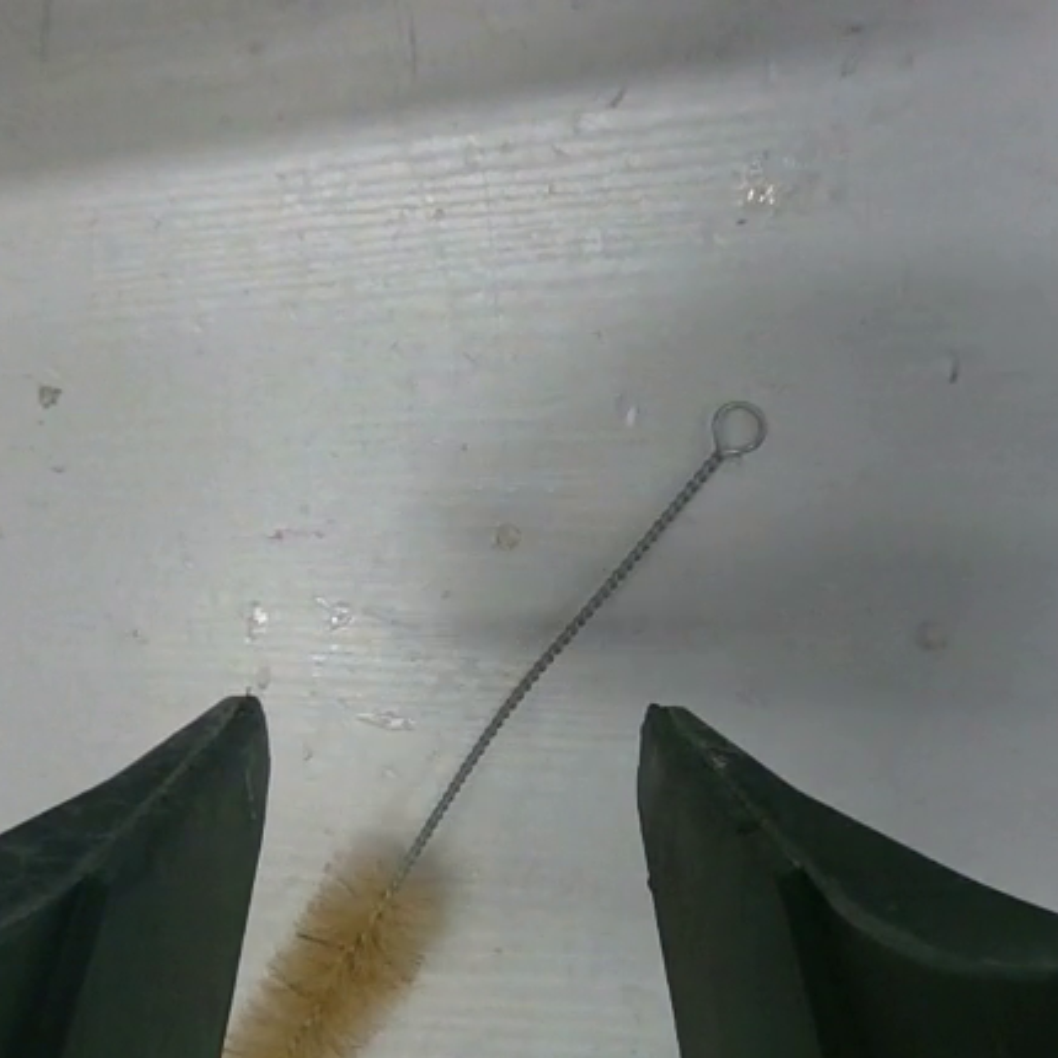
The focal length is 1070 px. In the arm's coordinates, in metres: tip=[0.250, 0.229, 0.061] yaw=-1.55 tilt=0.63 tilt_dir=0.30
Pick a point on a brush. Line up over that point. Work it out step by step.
Brush: at (338, 978)
Where the gripper would land: (511, 607)
Error right in the image ≈ -0.036 m
Error up in the image ≈ -0.085 m
Image right, in the arm's axes = (cos(yaw), sin(yaw)) = (cos(-1.55), sin(-1.55)) = (0.021, -1.000)
Image up, in the arm's axes = (-sin(yaw), cos(yaw)) = (1.000, 0.021)
Move = error right × image right + error up × image up = -0.036 × (0.021, -1.000) + (-0.085) × (1.000, 0.021) = (-0.086, 0.034) m
Goal = tip + move = (0.250, 0.229) + (-0.086, 0.034) = (0.164, 0.263) m
Length of the move = √((-0.086)² + 0.034²) = 0.092 m
Lined up to begin with (within 0.02 m)? 0.092 ≥ 0.02, so no
